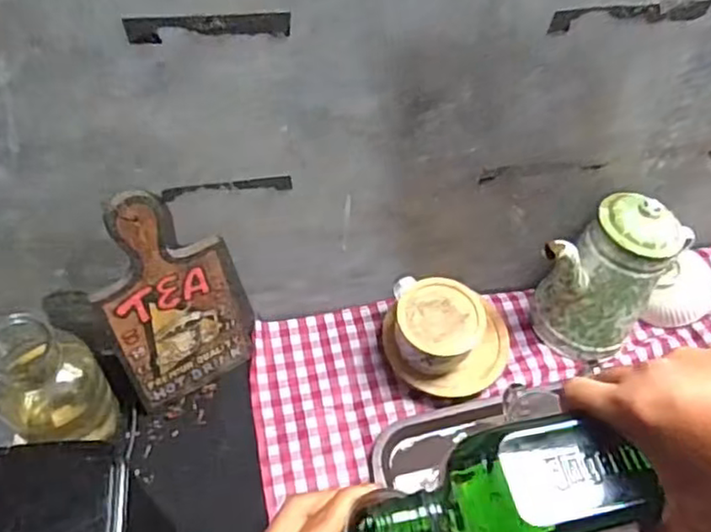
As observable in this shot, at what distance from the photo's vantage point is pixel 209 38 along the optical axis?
0.507 meters

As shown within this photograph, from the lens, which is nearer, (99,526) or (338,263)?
(99,526)

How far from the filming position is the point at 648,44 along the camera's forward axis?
595 millimetres

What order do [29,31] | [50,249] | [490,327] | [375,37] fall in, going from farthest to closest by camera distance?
[490,327], [50,249], [375,37], [29,31]

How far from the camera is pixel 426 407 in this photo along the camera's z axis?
794 millimetres

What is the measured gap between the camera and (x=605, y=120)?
26.54 inches

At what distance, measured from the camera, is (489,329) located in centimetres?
82.6

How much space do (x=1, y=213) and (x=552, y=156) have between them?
54.7 centimetres

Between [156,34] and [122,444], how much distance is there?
1.553 feet

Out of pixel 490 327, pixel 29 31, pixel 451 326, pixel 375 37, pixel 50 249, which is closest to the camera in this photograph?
pixel 29 31

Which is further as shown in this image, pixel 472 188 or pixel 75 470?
pixel 472 188

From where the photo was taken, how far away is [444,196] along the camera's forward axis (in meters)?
0.719

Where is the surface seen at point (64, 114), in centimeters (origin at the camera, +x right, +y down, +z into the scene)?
(-23.4, -12.2, 53.4)

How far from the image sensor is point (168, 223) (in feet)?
2.155

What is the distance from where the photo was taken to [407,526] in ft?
1.092

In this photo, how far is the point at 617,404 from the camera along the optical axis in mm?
326

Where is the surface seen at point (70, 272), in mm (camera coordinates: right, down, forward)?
(-304, 7, 706)

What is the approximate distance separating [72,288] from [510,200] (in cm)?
49.7

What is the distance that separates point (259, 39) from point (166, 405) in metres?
0.462

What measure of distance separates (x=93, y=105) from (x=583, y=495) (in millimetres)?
453

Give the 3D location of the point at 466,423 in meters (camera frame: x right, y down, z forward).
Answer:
(0.133, 0.190, 0.796)

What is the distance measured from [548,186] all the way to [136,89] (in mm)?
453

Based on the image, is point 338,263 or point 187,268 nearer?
point 187,268
